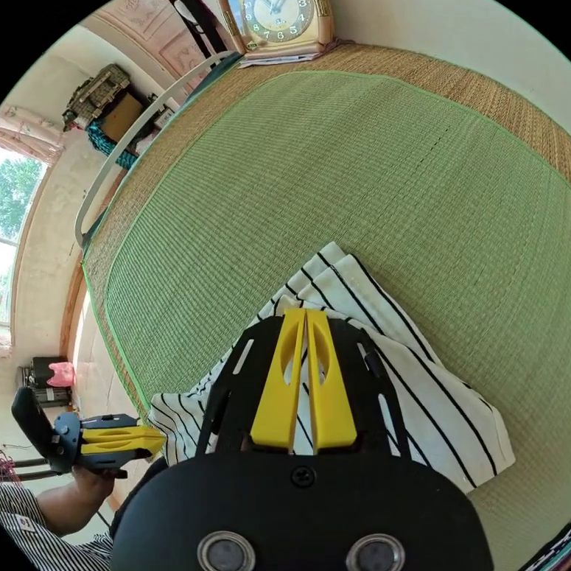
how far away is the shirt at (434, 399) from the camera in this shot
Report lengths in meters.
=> 0.124 meters or so.
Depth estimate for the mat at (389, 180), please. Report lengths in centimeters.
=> Close to 20.0 centimeters.
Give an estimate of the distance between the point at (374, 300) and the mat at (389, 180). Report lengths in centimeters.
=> approx 14.3 centimeters
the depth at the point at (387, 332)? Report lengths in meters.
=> 0.157 meters or so.
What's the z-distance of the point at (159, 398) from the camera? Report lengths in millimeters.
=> Around 195 millimeters.
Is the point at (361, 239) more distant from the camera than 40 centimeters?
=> Nope
